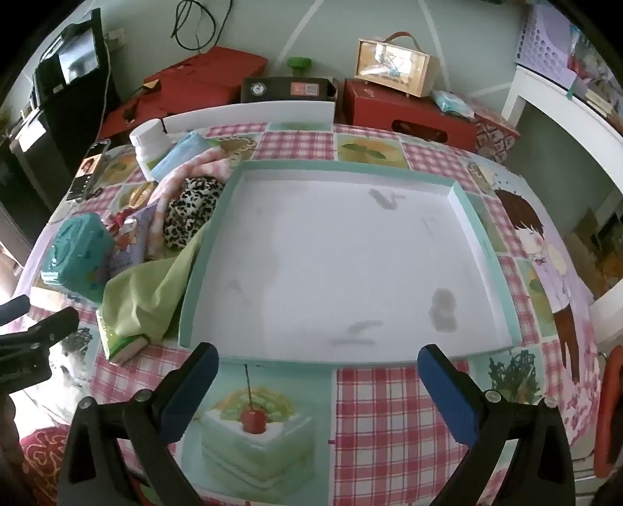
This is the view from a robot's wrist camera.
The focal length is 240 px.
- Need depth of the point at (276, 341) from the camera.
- It's roughly 0.183 m from the lens.
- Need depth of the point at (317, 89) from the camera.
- It's roughly 0.382 m from the lens.
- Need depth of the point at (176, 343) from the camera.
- It's roughly 0.180 m from the lens.
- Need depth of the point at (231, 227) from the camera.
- It's roughly 0.242 m from the lens.
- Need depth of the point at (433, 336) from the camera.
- It's roughly 0.187 m from the lens.
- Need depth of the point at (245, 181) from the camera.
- It's roughly 0.276 m from the lens.
